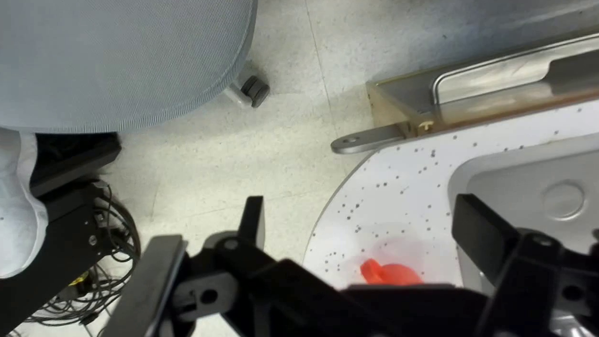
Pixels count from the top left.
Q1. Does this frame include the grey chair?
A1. Yes.

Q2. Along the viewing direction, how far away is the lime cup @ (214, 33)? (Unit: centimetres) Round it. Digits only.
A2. No lime cup visible.

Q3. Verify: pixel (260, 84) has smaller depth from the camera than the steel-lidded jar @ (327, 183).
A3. Steel-lidded jar not visible.

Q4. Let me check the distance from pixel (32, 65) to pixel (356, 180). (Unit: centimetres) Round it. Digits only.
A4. 41

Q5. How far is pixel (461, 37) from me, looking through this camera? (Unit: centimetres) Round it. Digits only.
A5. 77

